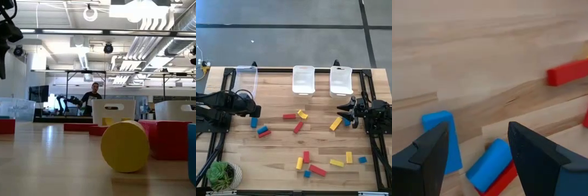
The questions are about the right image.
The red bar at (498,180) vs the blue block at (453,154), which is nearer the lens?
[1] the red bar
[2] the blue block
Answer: [2] the blue block
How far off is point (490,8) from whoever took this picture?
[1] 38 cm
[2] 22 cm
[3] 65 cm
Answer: [2] 22 cm
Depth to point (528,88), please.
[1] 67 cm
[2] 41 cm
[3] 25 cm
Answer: [3] 25 cm
